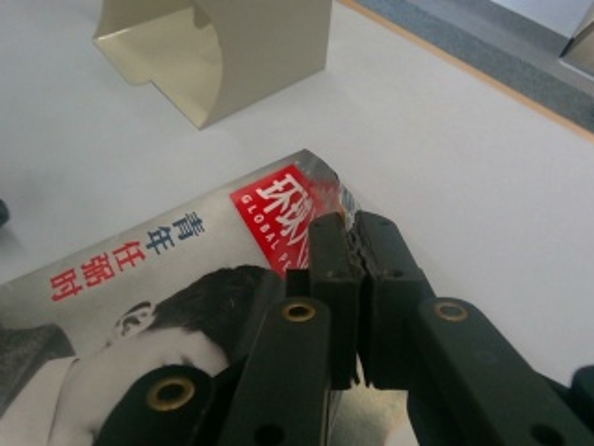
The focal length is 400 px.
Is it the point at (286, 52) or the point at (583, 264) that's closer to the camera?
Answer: The point at (583, 264).
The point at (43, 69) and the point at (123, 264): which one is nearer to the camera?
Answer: The point at (123, 264).
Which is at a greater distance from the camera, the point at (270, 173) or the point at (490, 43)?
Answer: The point at (490, 43).
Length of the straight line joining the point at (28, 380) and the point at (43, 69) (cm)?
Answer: 28 cm.
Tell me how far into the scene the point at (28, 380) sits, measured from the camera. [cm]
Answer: 22 cm.
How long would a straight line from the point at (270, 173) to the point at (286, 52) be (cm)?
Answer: 11 cm.
